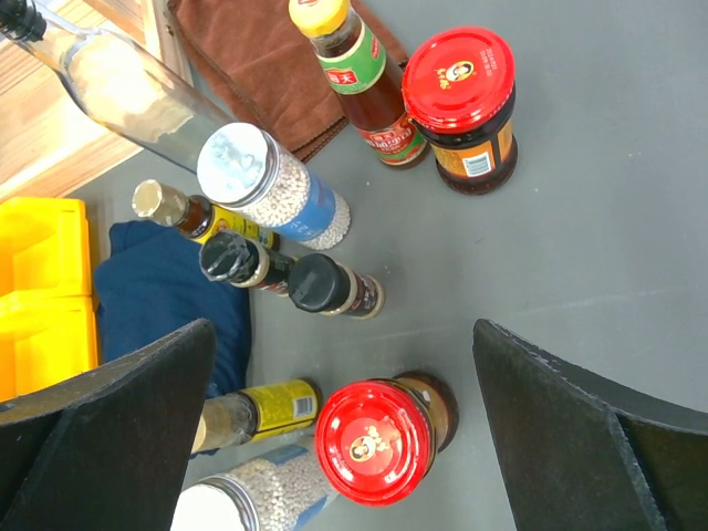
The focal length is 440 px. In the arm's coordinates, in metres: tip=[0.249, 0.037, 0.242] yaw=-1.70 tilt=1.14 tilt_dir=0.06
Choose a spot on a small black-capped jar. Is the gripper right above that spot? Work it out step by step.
Small black-capped jar: pixel (323, 287)
Going straight down, the gripper lands at: (449, 353)
Offset right in the image ≈ -0.066 m
Offset up in the image ≈ 0.041 m
Image right, in the arm's axes = (cos(yaw), sin(yaw)) = (cos(-1.70), sin(-1.70)) = (-0.129, -0.992)
Image up, in the arm's axes = (-sin(yaw), cos(yaw)) = (0.992, -0.129)
Move = offset right × image right + offset up × image up = -0.066 × (-0.129, -0.992) + 0.041 × (0.992, -0.129) = (0.049, 0.060) m
Goal = tip + move = (0.249, 0.037) + (0.049, 0.060) = (0.298, 0.097) m
Distance to move = √(0.049² + 0.060²) = 0.077 m
Lined up (within 0.02 m)? 0.077 ≥ 0.02, so no
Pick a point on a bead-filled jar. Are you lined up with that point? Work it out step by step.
Bead-filled jar: pixel (249, 174)
Going straight down, the gripper lands at: (449, 353)
Offset right in the image ≈ -0.099 m
Offset up in the image ≈ 0.109 m
Image right, in the arm's axes = (cos(yaw), sin(yaw)) = (cos(-1.70), sin(-1.70)) = (-0.129, -0.992)
Image up, in the arm's axes = (-sin(yaw), cos(yaw)) = (0.992, -0.129)
Move = offset right × image right + offset up × image up = -0.099 × (-0.129, -0.992) + 0.109 × (0.992, -0.129) = (0.121, 0.084) m
Goal = tip + move = (0.249, 0.037) + (0.121, 0.084) = (0.370, 0.121) m
Distance to move = √(0.121² + 0.084²) = 0.147 m
Lined up (within 0.02 m)? 0.147 ≥ 0.02, so no
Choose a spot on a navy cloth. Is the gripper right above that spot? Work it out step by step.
Navy cloth: pixel (153, 290)
Going straight down, the gripper lands at: (449, 353)
Offset right in the image ≈ -0.292 m
Offset up in the image ≈ 0.065 m
Image right, in the arm's axes = (cos(yaw), sin(yaw)) = (cos(-1.70), sin(-1.70)) = (-0.129, -0.992)
Image up, in the arm's axes = (-sin(yaw), cos(yaw)) = (0.992, -0.129)
Move = offset right × image right + offset up × image up = -0.292 × (-0.129, -0.992) + 0.065 × (0.992, -0.129) = (0.102, 0.281) m
Goal = tip + move = (0.249, 0.037) + (0.102, 0.281) = (0.351, 0.318) m
Distance to move = √(0.102² + 0.281²) = 0.299 m
Lined up (within 0.02 m)? 0.299 ≥ 0.02, so no
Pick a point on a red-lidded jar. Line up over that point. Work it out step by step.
Red-lidded jar: pixel (458, 77)
Going straight down, the gripper lands at: (449, 353)
Offset right in the image ≈ 0.036 m
Offset up in the image ≈ 0.153 m
Image right, in the arm's axes = (cos(yaw), sin(yaw)) = (cos(-1.70), sin(-1.70)) = (-0.129, -0.992)
Image up, in the arm's axes = (-sin(yaw), cos(yaw)) = (0.992, -0.129)
Move = offset right × image right + offset up × image up = 0.036 × (-0.129, -0.992) + 0.153 × (0.992, -0.129) = (0.147, -0.055) m
Goal = tip + move = (0.249, 0.037) + (0.147, -0.055) = (0.396, -0.018) m
Distance to move = √(0.147² + (-0.055)²) = 0.157 m
Already lined up (within 0.02 m)? 0.157 ≥ 0.02, so no
